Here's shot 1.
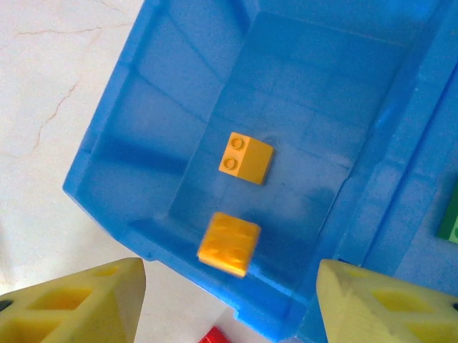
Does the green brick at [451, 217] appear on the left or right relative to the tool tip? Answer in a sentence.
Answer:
From the hand's current position, the green brick at [451, 217] is to the right.
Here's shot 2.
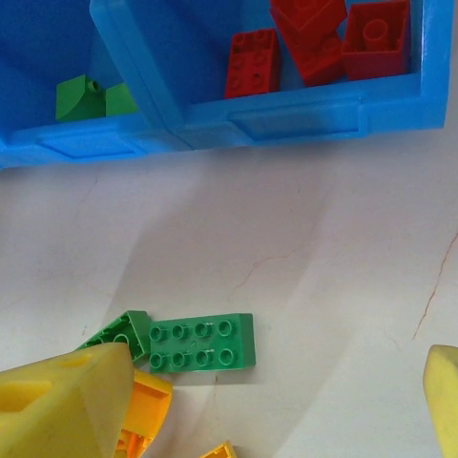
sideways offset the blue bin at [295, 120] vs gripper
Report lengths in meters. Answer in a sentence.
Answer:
Relative to the jaws, the side-to-side position of the blue bin at [295, 120] is 0.01 metres to the right.
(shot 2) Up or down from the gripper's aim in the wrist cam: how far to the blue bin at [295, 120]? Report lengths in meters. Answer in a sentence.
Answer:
Measured in the wrist cam image, the blue bin at [295, 120]'s vertical distance from the end effector's aim line is 0.03 metres up.
